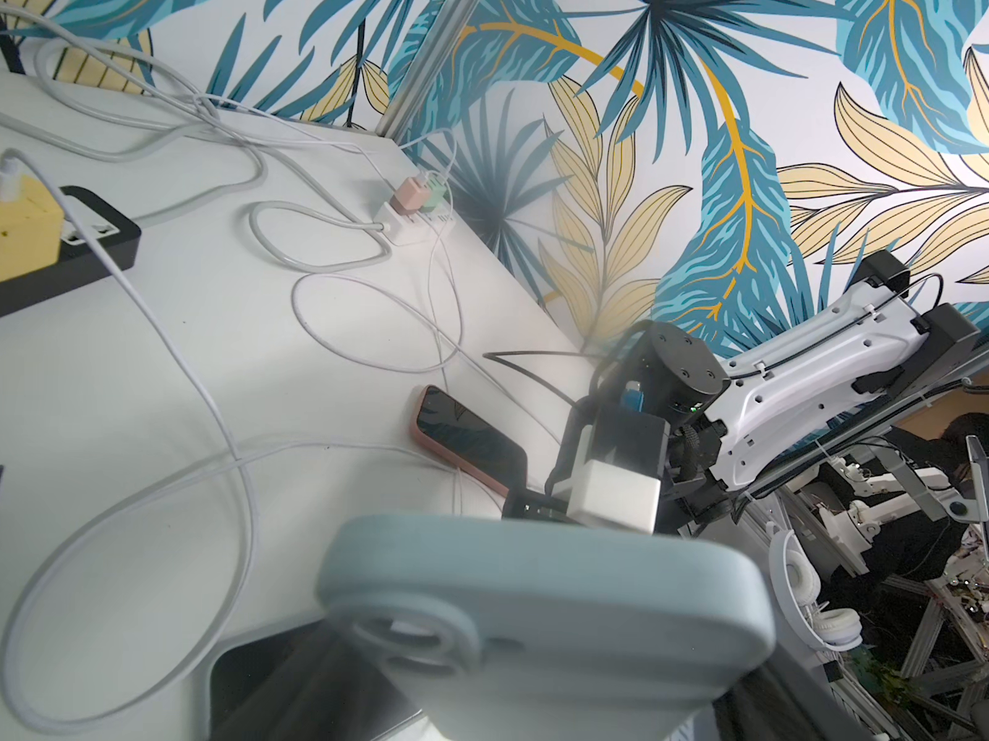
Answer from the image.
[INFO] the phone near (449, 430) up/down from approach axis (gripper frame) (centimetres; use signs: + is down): 16.6
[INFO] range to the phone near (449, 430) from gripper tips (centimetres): 35.9
